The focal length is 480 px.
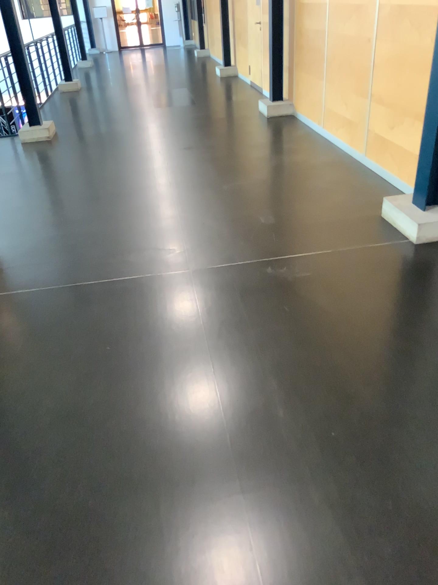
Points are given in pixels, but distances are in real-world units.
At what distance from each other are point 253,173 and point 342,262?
1.90 m

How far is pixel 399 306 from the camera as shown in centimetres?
257

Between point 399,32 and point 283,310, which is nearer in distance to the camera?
point 283,310

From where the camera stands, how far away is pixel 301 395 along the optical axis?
206cm

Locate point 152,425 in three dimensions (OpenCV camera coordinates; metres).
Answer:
(-0.27, 0.57, 1.97)

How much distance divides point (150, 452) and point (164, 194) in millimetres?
2870

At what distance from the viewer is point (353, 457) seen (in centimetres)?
177

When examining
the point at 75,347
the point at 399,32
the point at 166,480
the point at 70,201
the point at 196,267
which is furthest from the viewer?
the point at 70,201

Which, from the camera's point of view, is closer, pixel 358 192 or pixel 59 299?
pixel 59 299

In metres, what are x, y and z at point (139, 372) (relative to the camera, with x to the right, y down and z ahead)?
(-0.37, 0.40, 2.26)

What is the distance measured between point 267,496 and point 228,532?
19 cm

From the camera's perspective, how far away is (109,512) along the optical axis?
1644 millimetres

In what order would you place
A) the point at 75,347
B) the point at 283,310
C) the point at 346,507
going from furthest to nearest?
the point at 283,310, the point at 75,347, the point at 346,507

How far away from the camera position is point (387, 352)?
2.26 meters

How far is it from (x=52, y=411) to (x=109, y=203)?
2488 millimetres

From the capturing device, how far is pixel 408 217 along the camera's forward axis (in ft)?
11.0

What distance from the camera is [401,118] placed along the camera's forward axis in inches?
148

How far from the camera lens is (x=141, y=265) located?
319cm

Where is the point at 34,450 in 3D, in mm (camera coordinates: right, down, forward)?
(-719, 641, 1889)

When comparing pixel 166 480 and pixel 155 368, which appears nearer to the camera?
pixel 166 480

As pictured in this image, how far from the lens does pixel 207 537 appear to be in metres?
1.54

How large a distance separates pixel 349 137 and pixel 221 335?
3335 millimetres

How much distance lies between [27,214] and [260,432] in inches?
121
